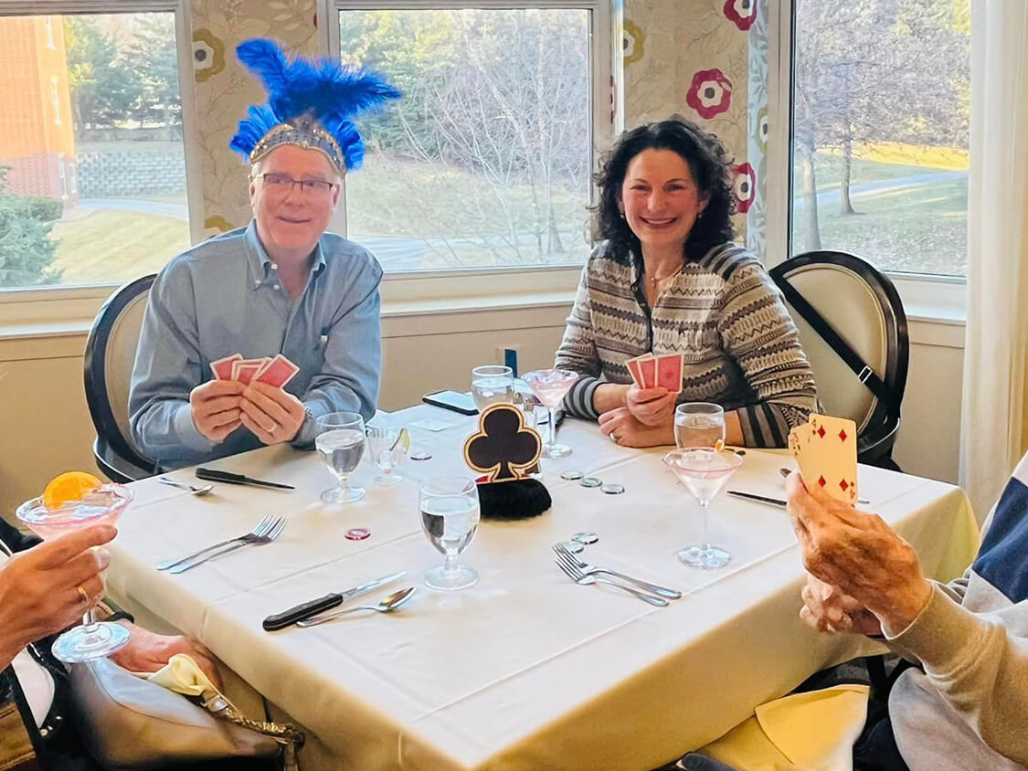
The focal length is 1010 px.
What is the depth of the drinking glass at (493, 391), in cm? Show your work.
Edge pixels: (482, 365), (482, 412)
True span ≈ 8.8 cm
Span in the image = 412 − 365 = 47 px
Depth = focal length × true span ÷ span in the image = 1010 × 8.8 ÷ 47 = 189.1 cm
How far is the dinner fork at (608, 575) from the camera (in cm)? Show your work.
Edge pixels: (552, 549), (677, 600)
True span ≈ 18.7 cm
Span in the image = √((677 − 552)² + (600 − 549)²) = 135 px
Depth = focal length × true span ÷ span in the image = 1010 × 18.7 ÷ 135 = 139.9 cm
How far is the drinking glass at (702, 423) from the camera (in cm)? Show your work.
Edge pixels: (674, 426), (725, 426)
True span ≈ 8.5 cm
Span in the image = 725 − 674 = 51 px
Depth = focal length × true span ÷ span in the image = 1010 × 8.5 ÷ 51 = 168.3 cm
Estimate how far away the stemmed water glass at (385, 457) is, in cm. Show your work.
Edge pixels: (387, 425), (387, 483)
True span ≈ 10.3 cm
Span in the image = 483 − 425 = 58 px
Depth = focal length × true span ÷ span in the image = 1010 × 10.3 ÷ 58 = 179.4 cm
